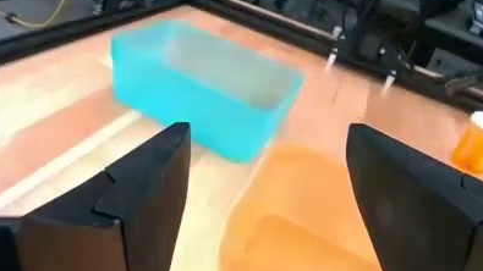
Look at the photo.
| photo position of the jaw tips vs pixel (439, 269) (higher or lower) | Higher |
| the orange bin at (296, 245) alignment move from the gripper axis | Right by 3.9 cm and down by 17.5 cm |
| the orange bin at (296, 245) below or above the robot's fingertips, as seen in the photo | Below |
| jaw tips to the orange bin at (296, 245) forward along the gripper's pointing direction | 15.1 cm |
